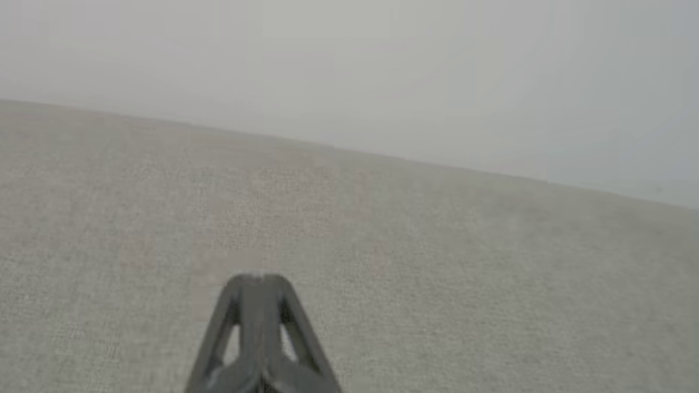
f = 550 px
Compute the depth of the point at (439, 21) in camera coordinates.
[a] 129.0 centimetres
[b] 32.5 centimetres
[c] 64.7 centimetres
[c] 64.7 centimetres
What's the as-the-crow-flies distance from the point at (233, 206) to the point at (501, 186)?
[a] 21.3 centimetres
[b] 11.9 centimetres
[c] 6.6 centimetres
[a] 21.3 centimetres
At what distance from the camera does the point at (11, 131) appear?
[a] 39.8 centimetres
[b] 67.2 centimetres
[a] 39.8 centimetres
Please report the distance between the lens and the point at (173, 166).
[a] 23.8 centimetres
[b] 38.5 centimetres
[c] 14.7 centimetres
[b] 38.5 centimetres
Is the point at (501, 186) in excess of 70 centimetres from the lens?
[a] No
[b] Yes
[a] No
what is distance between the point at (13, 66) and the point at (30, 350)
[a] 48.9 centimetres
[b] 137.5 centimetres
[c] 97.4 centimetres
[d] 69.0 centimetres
[a] 48.9 centimetres
